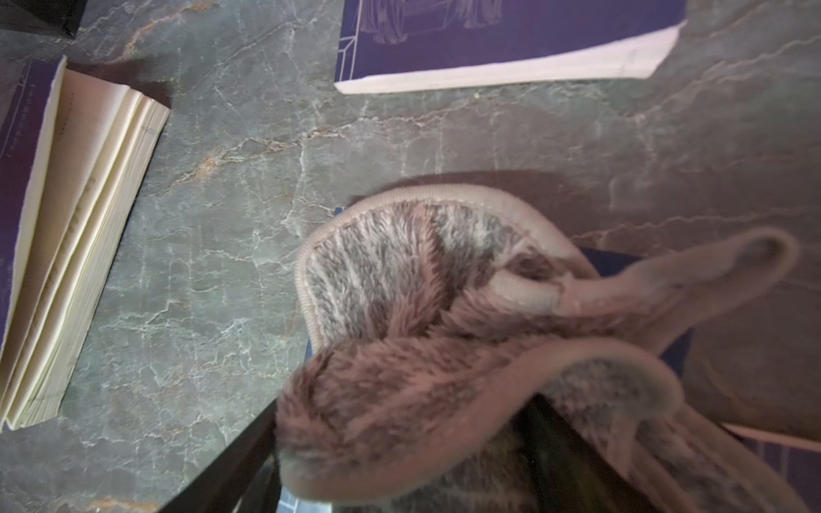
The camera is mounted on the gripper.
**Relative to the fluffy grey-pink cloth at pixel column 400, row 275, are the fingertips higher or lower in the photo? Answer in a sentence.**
In the photo, the fingertips appear lower than the fluffy grey-pink cloth at pixel column 400, row 275.

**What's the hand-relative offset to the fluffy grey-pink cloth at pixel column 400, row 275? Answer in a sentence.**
The hand-frame displacement from the fingertips to the fluffy grey-pink cloth at pixel column 400, row 275 is 0 centimetres to the left, 3 centimetres up and 4 centimetres forward.

